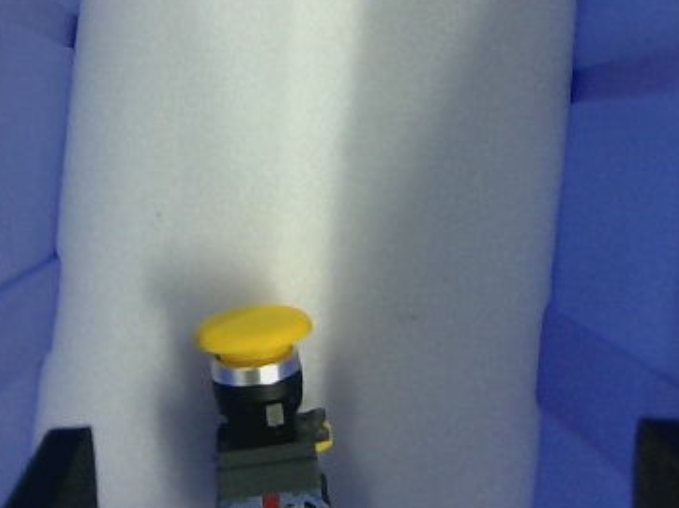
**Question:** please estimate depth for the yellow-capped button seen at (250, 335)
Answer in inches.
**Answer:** 11.1 in.

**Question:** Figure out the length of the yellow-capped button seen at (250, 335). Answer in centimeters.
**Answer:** 3.6 cm.

